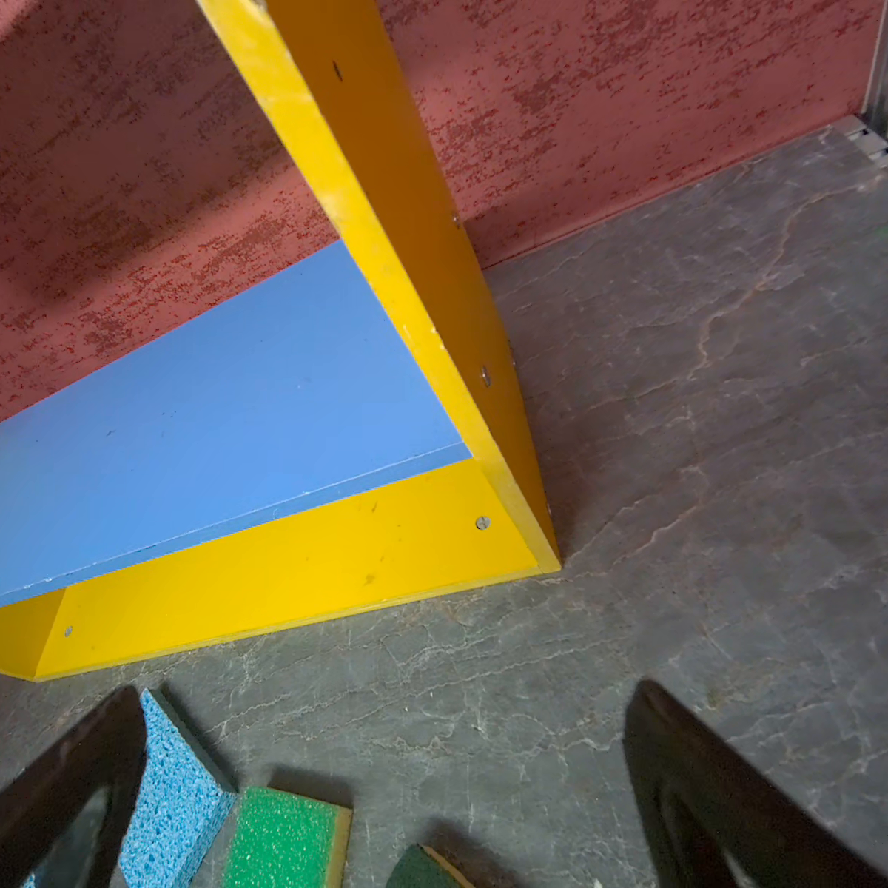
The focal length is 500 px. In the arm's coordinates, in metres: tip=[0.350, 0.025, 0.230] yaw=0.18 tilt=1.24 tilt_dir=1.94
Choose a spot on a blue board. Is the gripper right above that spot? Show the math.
Blue board: at (274, 408)
Going straight down, the gripper lands at: (590, 825)
Gap right in the image ≈ -0.100 m
Gap up in the image ≈ 0.177 m
Image right, in the arm's axes = (cos(yaw), sin(yaw)) = (cos(0.18), sin(0.18)) = (0.984, 0.179)
Image up, in the arm's axes = (-sin(yaw), cos(yaw)) = (-0.179, 0.984)
Move = gap right * image right + gap up * image up = -0.100 * (0.984, 0.179) + 0.177 * (-0.179, 0.984) = (-0.130, 0.156) m
Target = tip + move = (0.350, 0.025) + (-0.130, 0.156) = (0.220, 0.181) m
Length of the move = sqrt((-0.130)^2 + 0.156^2) = 0.203 m
Lined up (within 0.02 m)? 0.203 >= 0.02, so no
